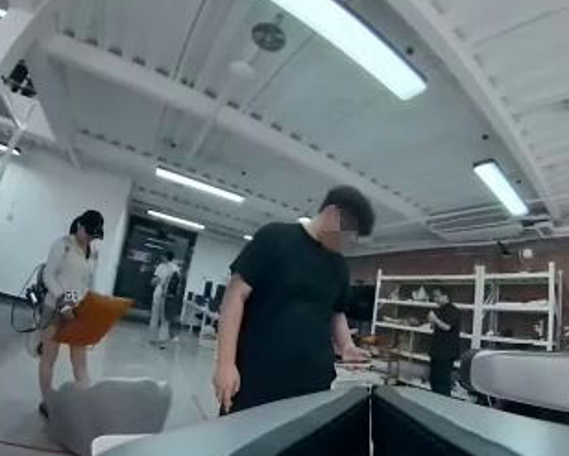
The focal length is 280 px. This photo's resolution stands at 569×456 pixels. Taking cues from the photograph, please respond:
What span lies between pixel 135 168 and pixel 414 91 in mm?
4880

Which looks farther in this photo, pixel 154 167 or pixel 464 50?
pixel 154 167

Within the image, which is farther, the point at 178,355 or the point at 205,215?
the point at 205,215

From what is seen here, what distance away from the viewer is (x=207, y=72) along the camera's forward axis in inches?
98.17

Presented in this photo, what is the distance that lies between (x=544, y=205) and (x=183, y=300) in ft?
20.988

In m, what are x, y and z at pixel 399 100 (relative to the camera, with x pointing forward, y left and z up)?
(2.173, -0.942, 1.137)

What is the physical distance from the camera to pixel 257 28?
1.456 metres

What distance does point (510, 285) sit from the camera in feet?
10.335

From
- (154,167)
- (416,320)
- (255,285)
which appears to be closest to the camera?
(255,285)

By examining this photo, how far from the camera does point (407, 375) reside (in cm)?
389.5

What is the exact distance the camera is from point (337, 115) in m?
2.636

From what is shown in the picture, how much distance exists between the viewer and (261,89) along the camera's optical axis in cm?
256.6

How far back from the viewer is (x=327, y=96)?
7.970ft

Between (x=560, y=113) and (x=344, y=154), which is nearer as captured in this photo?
(x=560, y=113)

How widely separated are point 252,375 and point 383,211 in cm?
386.9

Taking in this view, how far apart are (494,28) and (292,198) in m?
4.066

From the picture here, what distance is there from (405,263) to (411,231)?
68.8 centimetres

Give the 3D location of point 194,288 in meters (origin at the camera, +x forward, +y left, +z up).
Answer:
(5.436, 1.740, -1.138)

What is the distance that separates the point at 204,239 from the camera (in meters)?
5.596

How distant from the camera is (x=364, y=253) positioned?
546.5 cm

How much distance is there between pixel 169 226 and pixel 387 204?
4.406 metres

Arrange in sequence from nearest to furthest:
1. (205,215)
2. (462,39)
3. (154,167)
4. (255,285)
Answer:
(255,285) < (462,39) < (154,167) < (205,215)

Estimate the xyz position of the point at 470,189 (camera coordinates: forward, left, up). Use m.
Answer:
(3.129, -2.414, 0.564)
